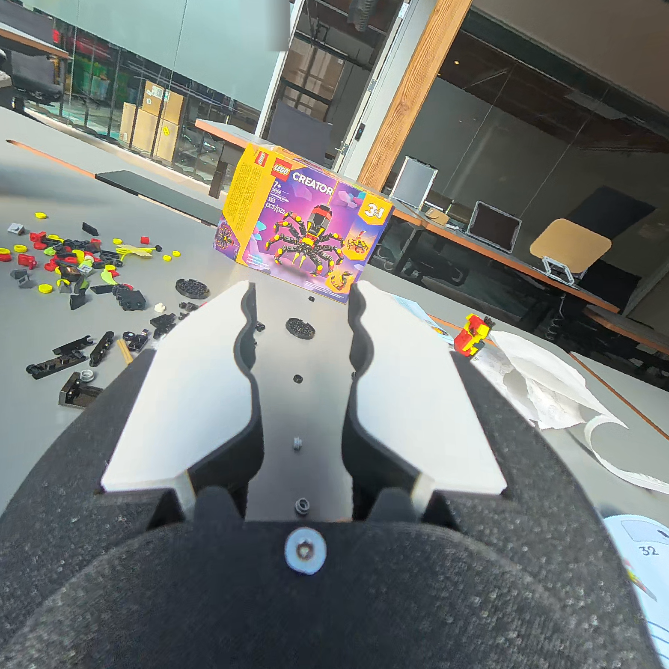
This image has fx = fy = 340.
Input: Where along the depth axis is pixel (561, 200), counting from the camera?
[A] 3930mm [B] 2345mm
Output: A
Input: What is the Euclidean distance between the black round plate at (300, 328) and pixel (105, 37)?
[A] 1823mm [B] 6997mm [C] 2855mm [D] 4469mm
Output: D
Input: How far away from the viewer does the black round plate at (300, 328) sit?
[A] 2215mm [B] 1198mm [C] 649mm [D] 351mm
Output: D
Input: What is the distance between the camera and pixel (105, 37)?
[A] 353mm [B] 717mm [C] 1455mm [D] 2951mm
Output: D
